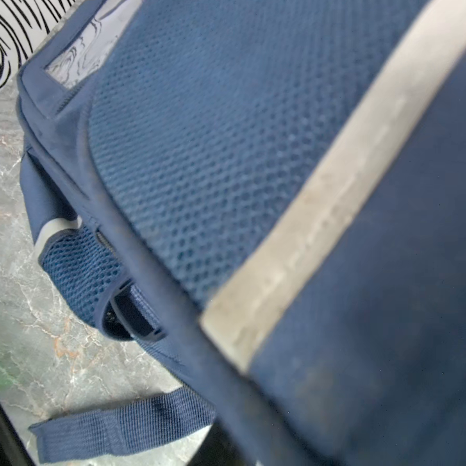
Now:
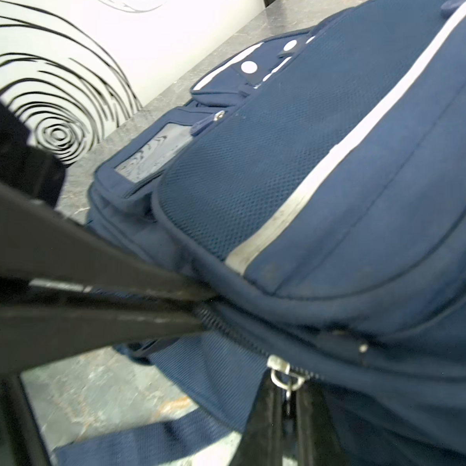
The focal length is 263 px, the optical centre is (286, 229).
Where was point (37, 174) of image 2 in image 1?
moved
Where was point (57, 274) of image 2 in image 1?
moved
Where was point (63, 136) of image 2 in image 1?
out of view
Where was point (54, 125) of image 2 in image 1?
out of view
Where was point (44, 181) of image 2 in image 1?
moved
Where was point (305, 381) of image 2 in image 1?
moved
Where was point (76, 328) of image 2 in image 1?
moved
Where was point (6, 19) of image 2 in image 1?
out of view
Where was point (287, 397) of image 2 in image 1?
moved
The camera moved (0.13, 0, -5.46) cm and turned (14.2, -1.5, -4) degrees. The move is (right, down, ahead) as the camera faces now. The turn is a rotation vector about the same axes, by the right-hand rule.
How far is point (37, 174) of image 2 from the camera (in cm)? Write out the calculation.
Same point in image 1: it moved, so can't triangulate
Depth ≈ 10.3 cm
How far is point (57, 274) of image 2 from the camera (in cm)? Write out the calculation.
Same point in image 1: it moved, so can't triangulate
Depth ≈ 6.9 cm
